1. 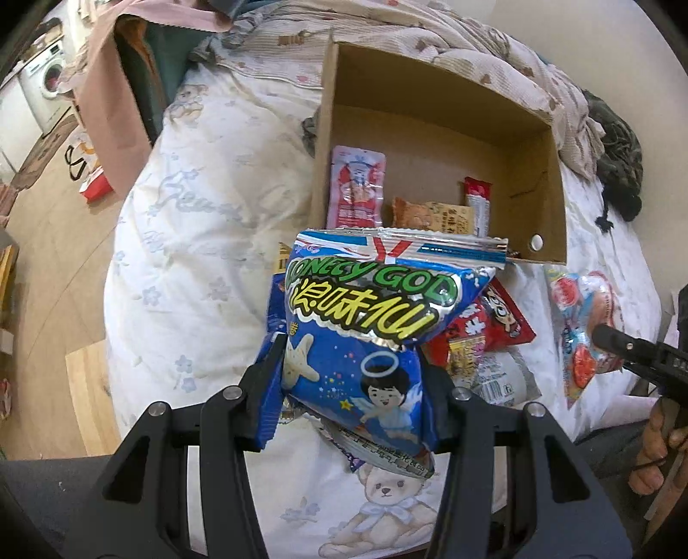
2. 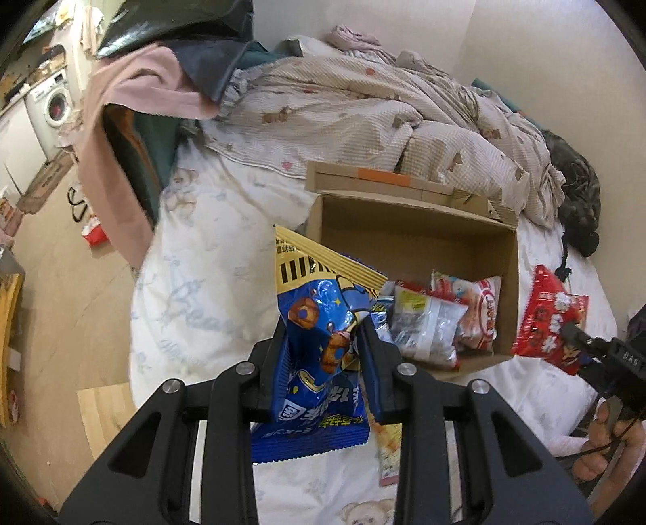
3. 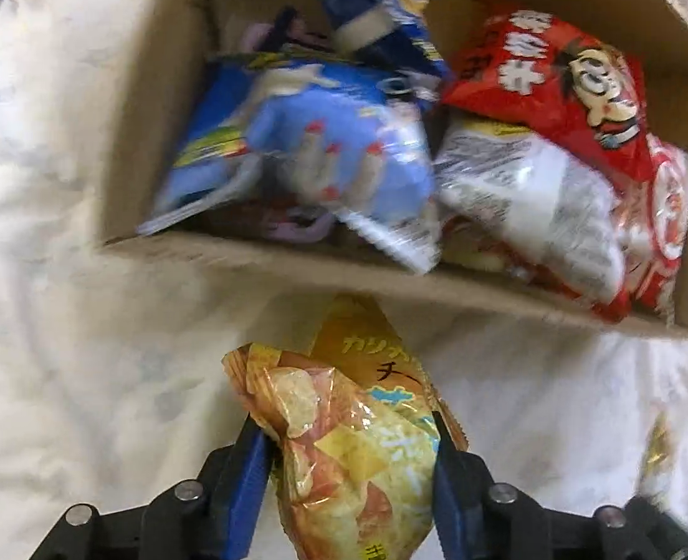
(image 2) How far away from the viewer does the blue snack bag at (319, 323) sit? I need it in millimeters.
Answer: about 90 mm
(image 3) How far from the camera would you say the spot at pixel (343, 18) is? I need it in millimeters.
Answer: about 110 mm
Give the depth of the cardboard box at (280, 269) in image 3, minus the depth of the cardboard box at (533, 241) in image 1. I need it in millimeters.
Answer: -187 mm
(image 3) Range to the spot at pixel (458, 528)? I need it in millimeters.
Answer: about 66 mm
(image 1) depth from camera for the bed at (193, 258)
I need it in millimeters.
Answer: about 226 mm
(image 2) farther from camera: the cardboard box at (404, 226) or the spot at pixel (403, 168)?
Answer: the spot at pixel (403, 168)
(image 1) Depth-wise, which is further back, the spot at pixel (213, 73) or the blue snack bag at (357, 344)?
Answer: the spot at pixel (213, 73)
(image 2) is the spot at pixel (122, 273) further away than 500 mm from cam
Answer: yes
